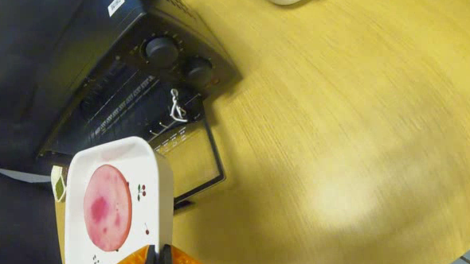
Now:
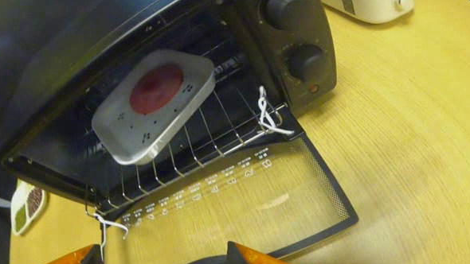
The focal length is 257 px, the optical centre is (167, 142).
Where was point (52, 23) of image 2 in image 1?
[46, 34]
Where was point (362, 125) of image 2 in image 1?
[259, 102]
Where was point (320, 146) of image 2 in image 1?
[227, 120]
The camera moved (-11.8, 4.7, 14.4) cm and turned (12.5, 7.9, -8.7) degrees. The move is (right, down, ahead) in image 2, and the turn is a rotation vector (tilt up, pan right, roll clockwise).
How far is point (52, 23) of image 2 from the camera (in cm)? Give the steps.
Same point in image 1: (46, 34)
Lens distortion: too large to triangulate
Estimated depth ≈ 51.8 cm
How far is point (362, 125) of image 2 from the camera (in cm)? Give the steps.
Same point in image 1: (259, 102)
Lens distortion: too large to triangulate
Estimated depth ≈ 20.4 cm
